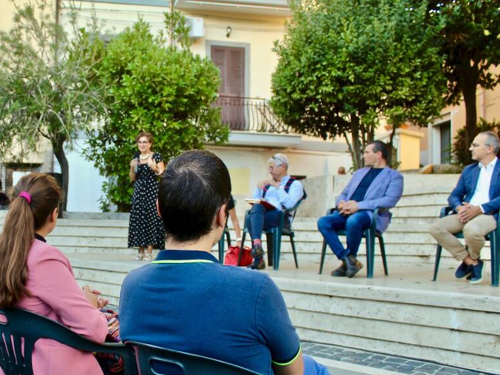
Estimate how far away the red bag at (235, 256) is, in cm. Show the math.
Edge pixels: (224, 258), (252, 258)
True size: about 32.4 cm
Size in the image = 252 - 224 = 28 px
Focal length: about 610 px
Depth = focal length * true size / size in the image = 610 * 32.4 / 28 = 705.9 cm
